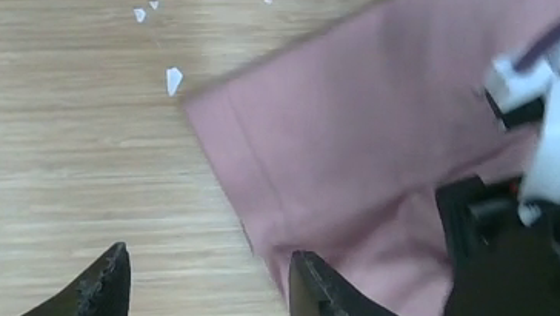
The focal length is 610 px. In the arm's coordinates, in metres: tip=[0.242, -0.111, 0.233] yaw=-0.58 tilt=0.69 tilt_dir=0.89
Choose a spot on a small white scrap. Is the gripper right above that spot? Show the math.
Small white scrap: at (173, 76)
Spot straight below the gripper: (187, 147)
Error right in the picture ≈ -0.009 m
Error up in the picture ≈ 0.042 m
Picture right, in the arm's axes = (cos(yaw), sin(yaw)) = (cos(-0.58), sin(-0.58)) = (0.836, -0.548)
Picture up, in the arm's axes = (-sin(yaw), cos(yaw)) = (0.548, 0.836)
Move = error right × picture right + error up × picture up = -0.009 × (0.836, -0.548) + 0.042 × (0.548, 0.836) = (0.015, 0.040) m
Goal = tip + move = (0.242, -0.111) + (0.015, 0.040) = (0.257, -0.071) m
Distance to move = √(0.015² + 0.040²) = 0.043 m
Lined up (within 0.02 m)? 0.043 ≥ 0.02, so no
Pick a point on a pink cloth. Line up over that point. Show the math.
Pink cloth: at (330, 144)
Spot straight below the gripper: (187, 147)
Error right in the picture ≈ 0.087 m
Error up in the picture ≈ 0.002 m
Picture right, in the arm's axes = (cos(yaw), sin(yaw)) = (cos(-0.58), sin(-0.58)) = (0.836, -0.548)
Picture up, in the arm's axes = (-sin(yaw), cos(yaw)) = (0.548, 0.836)
Move = error right × picture right + error up × picture up = 0.087 × (0.836, -0.548) + 0.002 × (0.548, 0.836) = (0.074, -0.046) m
Goal = tip + move = (0.242, -0.111) + (0.074, -0.046) = (0.316, -0.157) m
Distance to move = √(0.074² + (-0.046)²) = 0.087 m
Lined up before moving (within 0.02 m)? 0.087 ≥ 0.02, so no
